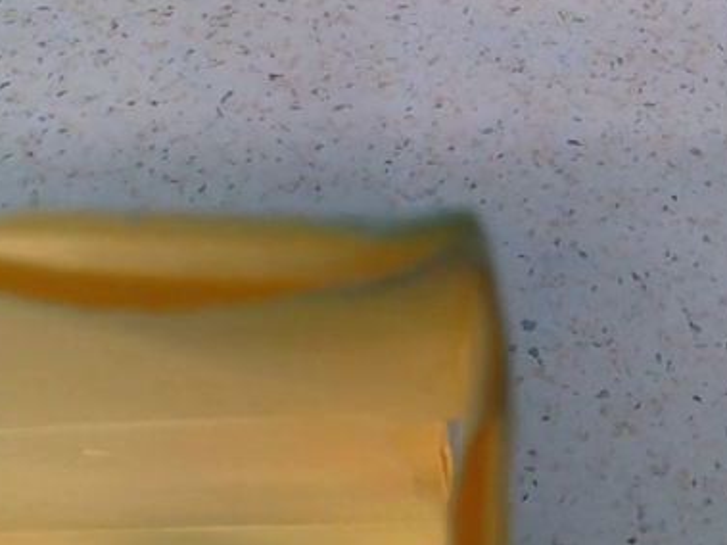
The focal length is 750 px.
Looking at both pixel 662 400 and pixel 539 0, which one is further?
pixel 539 0

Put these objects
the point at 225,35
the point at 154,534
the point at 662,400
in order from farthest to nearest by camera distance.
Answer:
the point at 225,35 → the point at 662,400 → the point at 154,534

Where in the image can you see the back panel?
(142, 357)

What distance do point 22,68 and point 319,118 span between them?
0.394 ft

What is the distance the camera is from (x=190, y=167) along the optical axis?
0.27m

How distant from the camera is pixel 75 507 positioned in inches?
6.68

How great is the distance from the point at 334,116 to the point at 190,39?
71mm

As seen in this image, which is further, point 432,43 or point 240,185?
point 432,43

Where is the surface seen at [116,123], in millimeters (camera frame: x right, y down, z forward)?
(-87, -52, 281)

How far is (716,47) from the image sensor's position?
0.26 m

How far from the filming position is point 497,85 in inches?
10.45

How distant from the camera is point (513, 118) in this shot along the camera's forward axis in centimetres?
25.7

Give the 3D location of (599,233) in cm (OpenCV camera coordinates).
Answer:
(7.3, -1.2, 22.8)

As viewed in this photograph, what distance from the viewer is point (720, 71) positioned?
254mm

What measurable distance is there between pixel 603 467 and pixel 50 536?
0.14 m

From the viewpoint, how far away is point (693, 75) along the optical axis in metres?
0.26

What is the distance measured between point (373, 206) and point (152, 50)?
11.5cm

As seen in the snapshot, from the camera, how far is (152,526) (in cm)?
17.1
